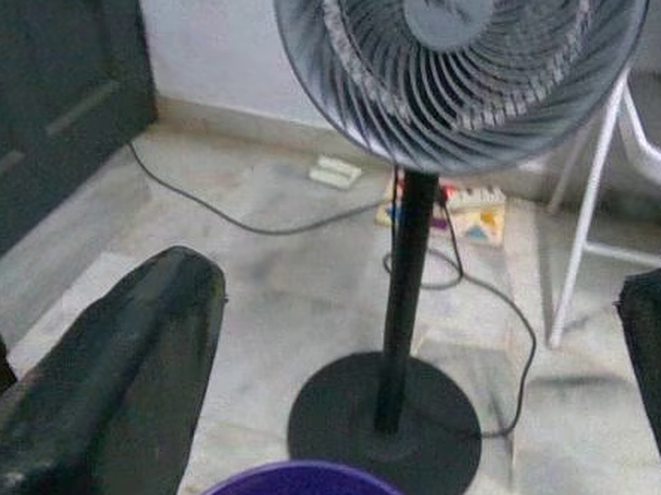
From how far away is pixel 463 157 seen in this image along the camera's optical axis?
46.1 centimetres

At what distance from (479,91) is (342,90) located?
0.344 feet

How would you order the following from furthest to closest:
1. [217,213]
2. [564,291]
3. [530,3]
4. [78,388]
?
1. [217,213]
2. [564,291]
3. [530,3]
4. [78,388]

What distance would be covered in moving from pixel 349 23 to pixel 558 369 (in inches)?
29.29

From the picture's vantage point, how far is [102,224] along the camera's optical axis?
4.039 ft

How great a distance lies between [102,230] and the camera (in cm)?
122.0

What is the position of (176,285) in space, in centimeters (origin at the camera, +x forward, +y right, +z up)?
(8.6, -2.1, -0.5)

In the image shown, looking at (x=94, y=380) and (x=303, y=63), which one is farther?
(x=303, y=63)

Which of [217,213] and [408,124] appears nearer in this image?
[408,124]

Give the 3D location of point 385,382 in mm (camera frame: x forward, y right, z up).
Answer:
(812, 74, -183)

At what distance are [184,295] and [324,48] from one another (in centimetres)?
40.8

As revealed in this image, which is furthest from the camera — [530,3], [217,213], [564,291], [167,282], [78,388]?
[217,213]

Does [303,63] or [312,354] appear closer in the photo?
[303,63]

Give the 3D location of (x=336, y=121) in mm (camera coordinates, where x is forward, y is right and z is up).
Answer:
(476, 5, 98)

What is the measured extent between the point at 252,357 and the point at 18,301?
421mm

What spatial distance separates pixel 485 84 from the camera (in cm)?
43.9

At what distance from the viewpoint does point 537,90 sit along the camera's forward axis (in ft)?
1.41

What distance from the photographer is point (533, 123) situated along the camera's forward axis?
437 millimetres

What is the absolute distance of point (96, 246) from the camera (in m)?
1.18

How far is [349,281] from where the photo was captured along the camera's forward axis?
1.14 meters

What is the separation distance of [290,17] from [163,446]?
16.53 inches

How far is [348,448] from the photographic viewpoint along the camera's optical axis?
0.86 meters
